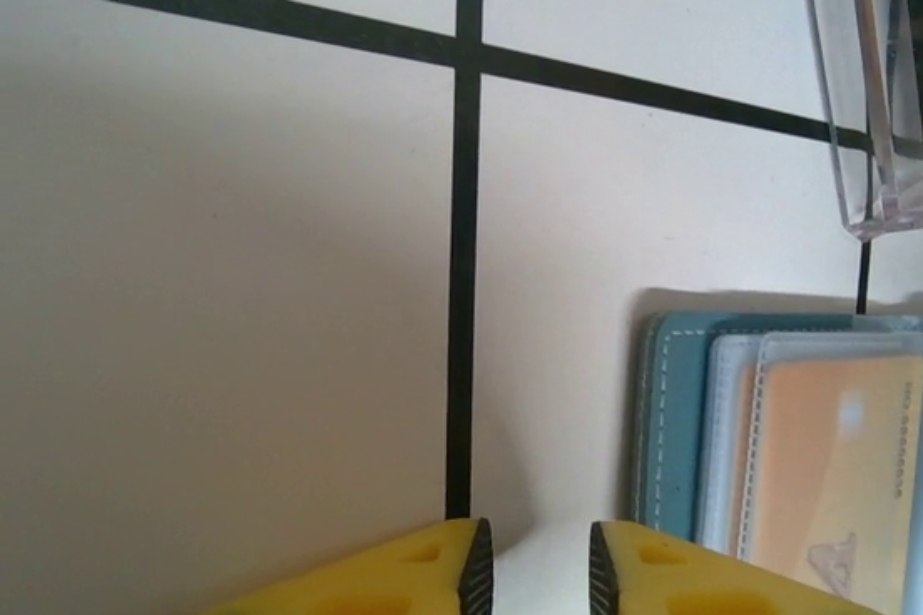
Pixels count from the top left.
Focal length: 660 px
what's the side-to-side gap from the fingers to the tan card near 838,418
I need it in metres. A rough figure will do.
0.06 metres right
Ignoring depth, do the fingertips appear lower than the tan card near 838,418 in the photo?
yes
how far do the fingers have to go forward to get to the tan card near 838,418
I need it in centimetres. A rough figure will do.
3 centimetres
